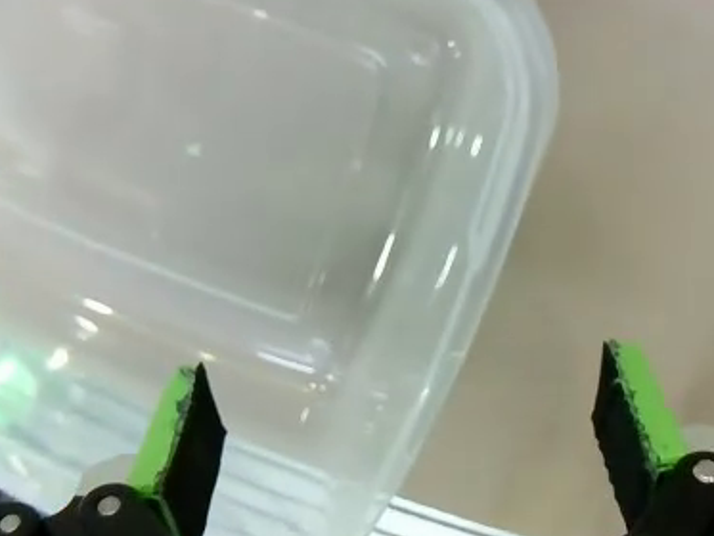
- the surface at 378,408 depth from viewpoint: 29.1 centimeters
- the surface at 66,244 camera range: 29.0 centimeters
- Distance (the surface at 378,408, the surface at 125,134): 15.3 centimeters
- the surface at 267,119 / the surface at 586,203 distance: 11.9 centimeters
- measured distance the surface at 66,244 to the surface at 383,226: 14.3 centimeters
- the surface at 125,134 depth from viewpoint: 26.2 centimeters
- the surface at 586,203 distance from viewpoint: 23.6 centimeters
